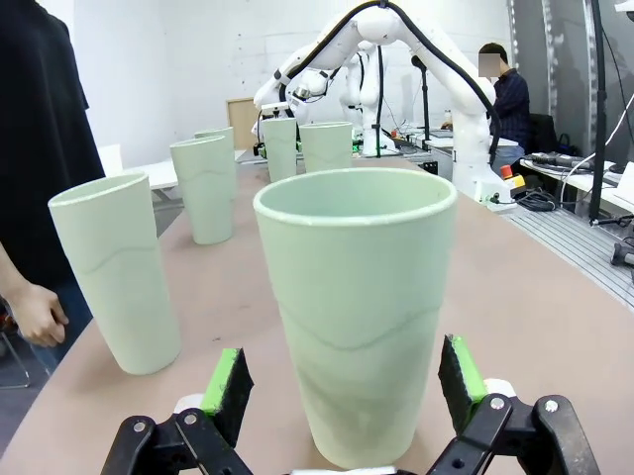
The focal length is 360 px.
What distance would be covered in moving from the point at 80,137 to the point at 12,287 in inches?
13.89

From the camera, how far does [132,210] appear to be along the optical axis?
231 millimetres

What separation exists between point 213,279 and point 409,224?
0.36 m

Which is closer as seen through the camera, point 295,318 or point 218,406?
point 218,406

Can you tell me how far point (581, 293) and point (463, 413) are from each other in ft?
1.12

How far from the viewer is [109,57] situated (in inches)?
74.69

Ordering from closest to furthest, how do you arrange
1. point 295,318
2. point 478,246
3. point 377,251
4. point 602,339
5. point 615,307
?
point 377,251 → point 295,318 → point 602,339 → point 615,307 → point 478,246

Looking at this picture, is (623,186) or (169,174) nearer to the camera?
(623,186)

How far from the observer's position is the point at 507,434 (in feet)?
0.27

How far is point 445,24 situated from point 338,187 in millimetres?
3873

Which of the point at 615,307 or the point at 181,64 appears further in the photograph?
the point at 181,64

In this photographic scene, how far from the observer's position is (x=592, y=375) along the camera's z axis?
0.717 feet

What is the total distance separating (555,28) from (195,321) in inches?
152.50

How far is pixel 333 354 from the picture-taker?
14.5cm

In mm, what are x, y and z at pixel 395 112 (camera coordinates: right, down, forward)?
(689, -1175, 3006)

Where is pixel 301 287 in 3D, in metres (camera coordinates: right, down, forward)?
(-0.006, 0.016, 0.135)

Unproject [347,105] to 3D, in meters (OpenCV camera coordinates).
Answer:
(0.242, -1.166, 2.861)

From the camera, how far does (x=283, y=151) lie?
86.4 cm

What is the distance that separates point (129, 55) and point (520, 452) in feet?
9.76

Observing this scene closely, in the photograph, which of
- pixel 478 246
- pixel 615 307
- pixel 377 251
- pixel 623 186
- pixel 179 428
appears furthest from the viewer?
pixel 623 186

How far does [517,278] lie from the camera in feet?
1.23

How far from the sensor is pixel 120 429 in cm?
8.2

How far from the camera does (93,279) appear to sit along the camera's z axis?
0.23 metres
